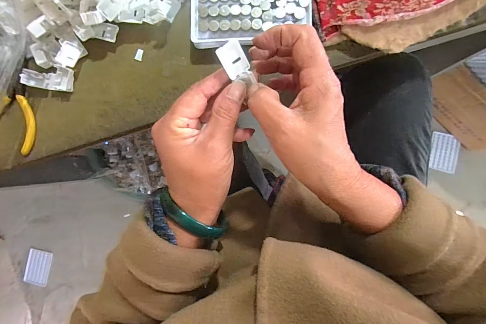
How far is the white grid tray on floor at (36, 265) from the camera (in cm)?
105.7
